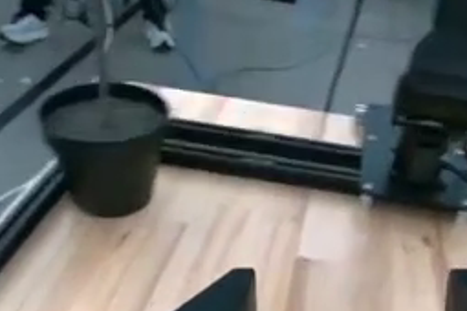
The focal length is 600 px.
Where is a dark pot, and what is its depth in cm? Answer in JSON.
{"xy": [107, 149], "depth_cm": 52.7}
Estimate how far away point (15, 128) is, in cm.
225.6
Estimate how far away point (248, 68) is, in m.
2.94
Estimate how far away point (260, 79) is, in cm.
286.3
